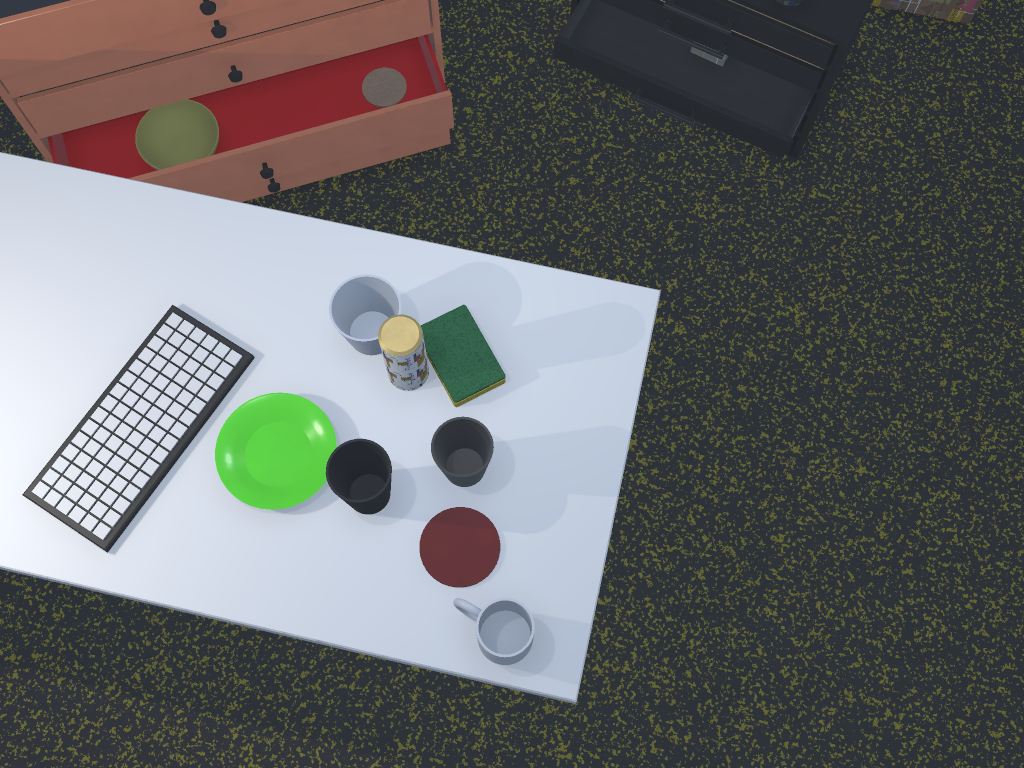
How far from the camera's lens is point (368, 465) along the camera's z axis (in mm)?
1495

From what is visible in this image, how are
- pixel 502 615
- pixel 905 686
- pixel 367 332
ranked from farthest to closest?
pixel 905 686
pixel 367 332
pixel 502 615

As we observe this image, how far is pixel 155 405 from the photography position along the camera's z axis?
153.9 cm

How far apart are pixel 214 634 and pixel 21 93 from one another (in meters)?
1.072

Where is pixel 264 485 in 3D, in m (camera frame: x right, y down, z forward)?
(-0.307, 0.126, 1.516)

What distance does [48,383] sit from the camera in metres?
1.563

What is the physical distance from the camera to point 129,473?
150.7 centimetres

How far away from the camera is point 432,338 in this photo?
61.36 inches

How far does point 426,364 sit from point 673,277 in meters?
1.194

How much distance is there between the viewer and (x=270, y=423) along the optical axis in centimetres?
154.3

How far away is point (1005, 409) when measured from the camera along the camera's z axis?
8.257ft

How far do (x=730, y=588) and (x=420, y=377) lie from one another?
109.8 cm

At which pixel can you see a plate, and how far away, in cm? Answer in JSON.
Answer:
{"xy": [275, 450], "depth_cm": 153.1}

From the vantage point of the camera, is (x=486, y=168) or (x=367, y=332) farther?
(x=486, y=168)

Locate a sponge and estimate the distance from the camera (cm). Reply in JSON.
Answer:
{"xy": [461, 356], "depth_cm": 155.1}

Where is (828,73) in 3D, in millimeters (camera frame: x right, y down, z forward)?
(622, -610, 2401)

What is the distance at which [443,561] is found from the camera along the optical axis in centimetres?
148.6

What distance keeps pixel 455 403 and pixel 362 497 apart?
0.165 meters

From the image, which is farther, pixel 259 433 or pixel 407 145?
pixel 407 145
